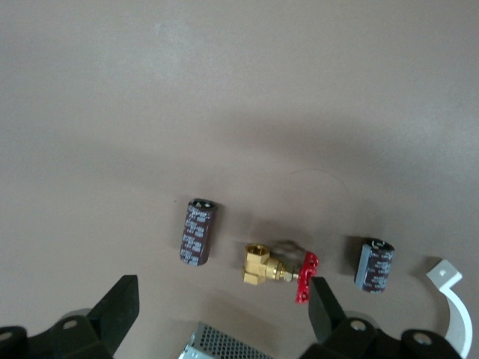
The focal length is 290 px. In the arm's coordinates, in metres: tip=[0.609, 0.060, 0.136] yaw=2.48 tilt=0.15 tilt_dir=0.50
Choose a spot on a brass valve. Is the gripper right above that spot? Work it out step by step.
Brass valve: pixel (262, 267)
Where the gripper would land: (240, 211)
Gap right in the image ≈ 0.023 m
Gap up in the image ≈ -0.051 m
Image right, in the arm's axes = (cos(yaw), sin(yaw)) = (cos(2.48), sin(2.48)) = (-0.789, 0.614)
Image up, in the arm's axes = (-sin(yaw), cos(yaw)) = (-0.614, -0.789)
Move = gap right × image right + gap up × image up = 0.023 × (-0.789, 0.614) + (-0.051) × (-0.614, -0.789) = (0.013, 0.054) m
Target = tip + move = (0.609, 0.060) + (0.013, 0.054) = (0.622, 0.114) m
Distance to move = √(0.013² + 0.054²) = 0.056 m
Lined up (within 0.02 m)? 0.056 ≥ 0.02, so no
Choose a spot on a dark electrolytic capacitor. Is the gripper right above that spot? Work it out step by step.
Dark electrolytic capacitor: pixel (202, 209)
Where the gripper would land: (240, 211)
Gap right in the image ≈ -0.033 m
Gap up in the image ≈ 0.012 m
Image right, in the arm's axes = (cos(yaw), sin(yaw)) = (cos(2.48), sin(2.48)) = (-0.789, 0.614)
Image up, in the arm's axes = (-sin(yaw), cos(yaw)) = (-0.614, -0.789)
Move = gap right × image right + gap up × image up = -0.033 × (-0.789, 0.614) + 0.012 × (-0.614, -0.789) = (0.019, -0.030) m
Target = tip + move = (0.609, 0.060) + (0.019, -0.030) = (0.628, 0.030) m
Distance to move = √(0.019² + (-0.030)²) = 0.036 m
Lined up (within 0.02 m)? 0.036 ≥ 0.02, so no
